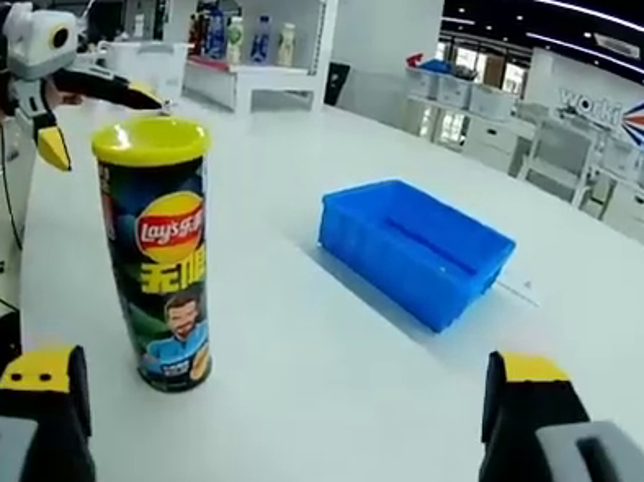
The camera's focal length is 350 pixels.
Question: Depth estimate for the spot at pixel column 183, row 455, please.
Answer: It's roughly 0.208 m from the lens.

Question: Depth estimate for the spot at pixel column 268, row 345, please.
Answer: It's roughly 0.323 m from the lens.

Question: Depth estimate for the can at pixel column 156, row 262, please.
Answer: It's roughly 0.183 m from the lens.

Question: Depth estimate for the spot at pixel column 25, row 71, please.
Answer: It's roughly 0.221 m from the lens.

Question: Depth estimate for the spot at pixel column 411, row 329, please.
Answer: It's roughly 0.372 m from the lens.

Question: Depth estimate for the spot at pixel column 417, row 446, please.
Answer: It's roughly 0.247 m from the lens.

